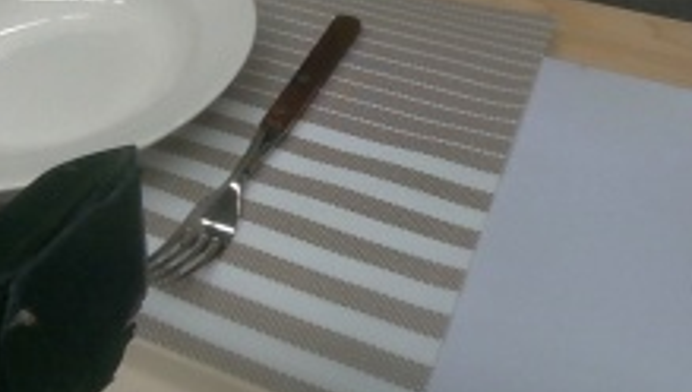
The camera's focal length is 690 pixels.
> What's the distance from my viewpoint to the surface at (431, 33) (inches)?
around 15.5 inches
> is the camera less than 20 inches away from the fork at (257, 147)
yes
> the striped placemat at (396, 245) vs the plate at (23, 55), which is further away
the plate
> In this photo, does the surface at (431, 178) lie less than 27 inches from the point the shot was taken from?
yes
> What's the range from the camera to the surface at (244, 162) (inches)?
around 12.6 inches
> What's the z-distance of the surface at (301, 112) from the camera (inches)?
around 13.5 inches
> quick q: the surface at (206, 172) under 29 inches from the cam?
yes
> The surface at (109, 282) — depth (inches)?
around 3.2 inches
